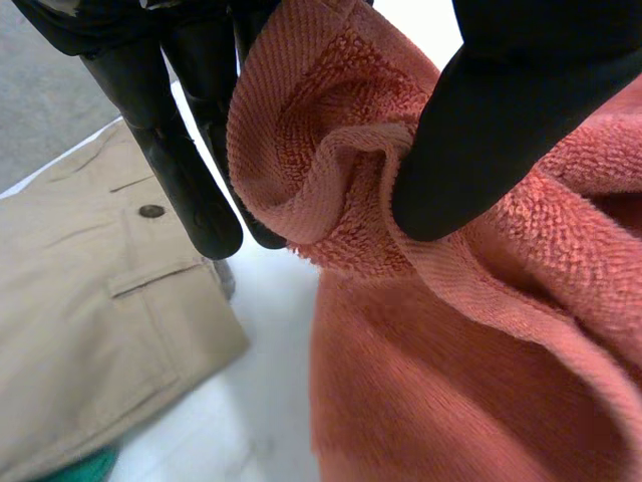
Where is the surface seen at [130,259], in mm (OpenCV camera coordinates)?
(-119, 9, 244)

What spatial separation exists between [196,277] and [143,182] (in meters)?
0.16

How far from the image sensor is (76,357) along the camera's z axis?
0.20 meters

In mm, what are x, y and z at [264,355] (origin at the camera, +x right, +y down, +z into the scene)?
(-31, 60, 212)

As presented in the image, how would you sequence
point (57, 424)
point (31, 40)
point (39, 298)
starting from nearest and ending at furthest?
point (57, 424) → point (39, 298) → point (31, 40)

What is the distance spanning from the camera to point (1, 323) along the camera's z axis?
207 mm

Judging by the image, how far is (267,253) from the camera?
27.1cm

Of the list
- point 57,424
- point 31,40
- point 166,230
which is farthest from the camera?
point 31,40

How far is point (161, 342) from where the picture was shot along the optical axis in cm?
21.4

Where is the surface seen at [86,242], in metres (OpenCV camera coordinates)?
(-0.159, -0.001, 0.265)

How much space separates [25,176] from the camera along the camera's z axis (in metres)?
0.56

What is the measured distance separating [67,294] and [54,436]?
7.5 cm

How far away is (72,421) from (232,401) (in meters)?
0.08

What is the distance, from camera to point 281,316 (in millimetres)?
229

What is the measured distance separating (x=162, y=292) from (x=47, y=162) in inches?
19.03

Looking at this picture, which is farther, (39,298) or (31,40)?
(31,40)

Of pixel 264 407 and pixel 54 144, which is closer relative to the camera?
pixel 264 407

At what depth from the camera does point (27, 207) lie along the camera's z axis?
1.050ft

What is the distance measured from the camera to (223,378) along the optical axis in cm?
20.9

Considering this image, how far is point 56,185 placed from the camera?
425mm

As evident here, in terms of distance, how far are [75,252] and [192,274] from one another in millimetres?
85

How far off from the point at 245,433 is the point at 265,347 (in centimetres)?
4.4

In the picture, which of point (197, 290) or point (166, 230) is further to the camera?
point (166, 230)
